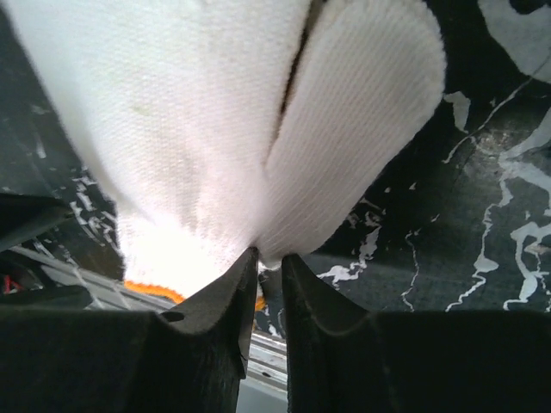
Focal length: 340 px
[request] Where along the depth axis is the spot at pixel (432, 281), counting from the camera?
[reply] 13.1 cm.
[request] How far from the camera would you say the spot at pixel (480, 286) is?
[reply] 12.2 cm.
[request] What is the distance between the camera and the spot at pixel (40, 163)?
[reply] 20.3 cm.
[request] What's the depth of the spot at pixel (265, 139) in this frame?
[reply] 10.7 cm.
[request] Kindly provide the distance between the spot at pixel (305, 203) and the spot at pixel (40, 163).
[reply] 17.8 cm.
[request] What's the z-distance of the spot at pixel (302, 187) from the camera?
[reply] 11.1 cm.
